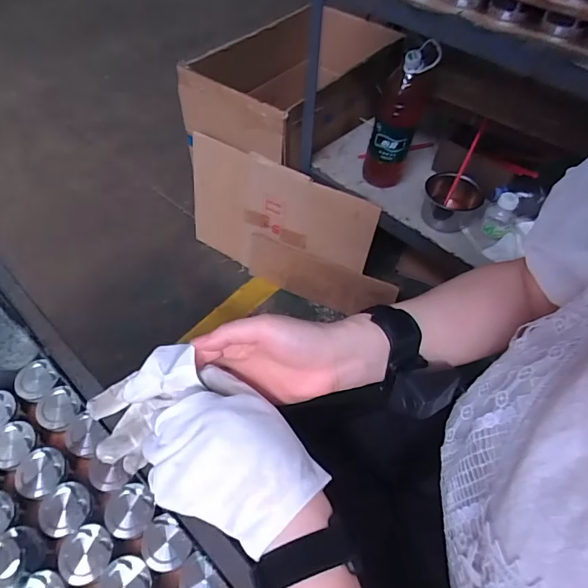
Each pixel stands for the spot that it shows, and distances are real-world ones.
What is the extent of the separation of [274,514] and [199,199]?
4.069 ft

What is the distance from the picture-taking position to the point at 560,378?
0.28 meters

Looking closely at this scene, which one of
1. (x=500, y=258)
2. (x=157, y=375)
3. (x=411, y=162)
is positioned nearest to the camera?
(x=157, y=375)

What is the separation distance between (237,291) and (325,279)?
0.29 meters

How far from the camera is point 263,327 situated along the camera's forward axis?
33.1 centimetres

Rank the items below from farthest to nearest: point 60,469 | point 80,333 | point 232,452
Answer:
point 80,333 → point 60,469 → point 232,452

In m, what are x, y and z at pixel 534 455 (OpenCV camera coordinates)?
(0.135, 0.091, 0.248)

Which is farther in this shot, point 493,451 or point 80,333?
point 80,333

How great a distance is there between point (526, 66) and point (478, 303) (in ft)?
1.63

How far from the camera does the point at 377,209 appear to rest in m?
1.07

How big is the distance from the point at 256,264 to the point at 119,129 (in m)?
0.90

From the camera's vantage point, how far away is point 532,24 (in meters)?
0.66

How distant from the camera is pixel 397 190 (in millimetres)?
1109

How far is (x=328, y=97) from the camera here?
110.8 cm

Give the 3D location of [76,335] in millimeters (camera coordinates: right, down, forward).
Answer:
(-623, 120, 1262)

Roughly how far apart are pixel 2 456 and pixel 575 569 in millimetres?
813

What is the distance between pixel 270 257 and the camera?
1.33 meters

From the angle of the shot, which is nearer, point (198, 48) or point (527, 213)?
point (527, 213)

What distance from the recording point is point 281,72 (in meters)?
1.40

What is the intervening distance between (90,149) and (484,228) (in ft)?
4.71

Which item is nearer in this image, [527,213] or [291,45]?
[527,213]

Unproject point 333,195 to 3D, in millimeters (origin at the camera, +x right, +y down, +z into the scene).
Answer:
(99, -248, 1108)

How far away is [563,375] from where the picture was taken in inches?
10.96
